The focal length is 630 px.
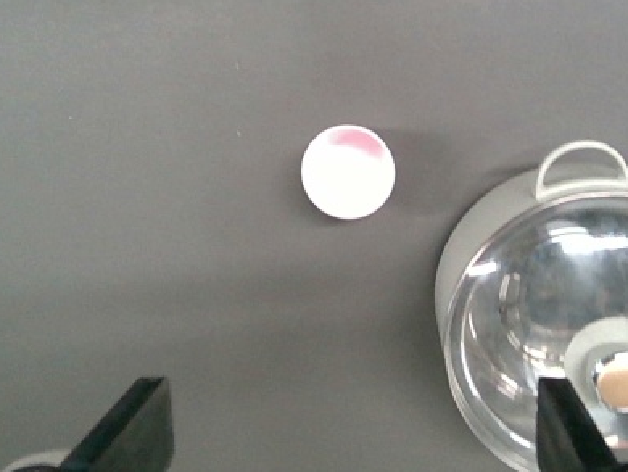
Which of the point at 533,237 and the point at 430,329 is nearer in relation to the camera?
the point at 533,237

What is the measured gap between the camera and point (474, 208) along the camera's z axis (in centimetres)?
55.4

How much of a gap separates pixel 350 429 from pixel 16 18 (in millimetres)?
517

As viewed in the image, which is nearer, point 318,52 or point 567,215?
point 567,215

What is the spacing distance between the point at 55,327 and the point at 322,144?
1.120 feet

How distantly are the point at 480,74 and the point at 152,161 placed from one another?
1.059ft

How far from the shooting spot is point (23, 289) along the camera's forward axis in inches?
26.52

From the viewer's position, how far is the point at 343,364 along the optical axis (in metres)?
0.64

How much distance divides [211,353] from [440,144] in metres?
0.31

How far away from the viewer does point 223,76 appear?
1.916ft

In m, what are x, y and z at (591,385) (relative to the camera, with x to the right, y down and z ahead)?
(0.189, 0.102, 0.415)

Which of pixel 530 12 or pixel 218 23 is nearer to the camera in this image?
pixel 530 12

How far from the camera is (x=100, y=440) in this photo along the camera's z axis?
131 mm

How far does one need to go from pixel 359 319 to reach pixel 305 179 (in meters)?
0.15

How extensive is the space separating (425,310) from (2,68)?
470 mm

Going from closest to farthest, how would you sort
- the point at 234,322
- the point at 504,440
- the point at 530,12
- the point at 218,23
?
the point at 504,440, the point at 530,12, the point at 218,23, the point at 234,322

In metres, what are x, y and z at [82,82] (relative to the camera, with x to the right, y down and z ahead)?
(-0.218, -0.147, 0.607)

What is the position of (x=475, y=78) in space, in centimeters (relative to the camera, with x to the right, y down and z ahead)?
(14.8, -14.4, 54.8)

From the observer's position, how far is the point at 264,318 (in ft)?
2.11

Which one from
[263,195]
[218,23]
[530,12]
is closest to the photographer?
[530,12]

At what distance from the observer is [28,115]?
0.62 m

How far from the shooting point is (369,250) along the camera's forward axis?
607mm

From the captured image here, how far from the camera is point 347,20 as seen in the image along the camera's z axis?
1.812 ft
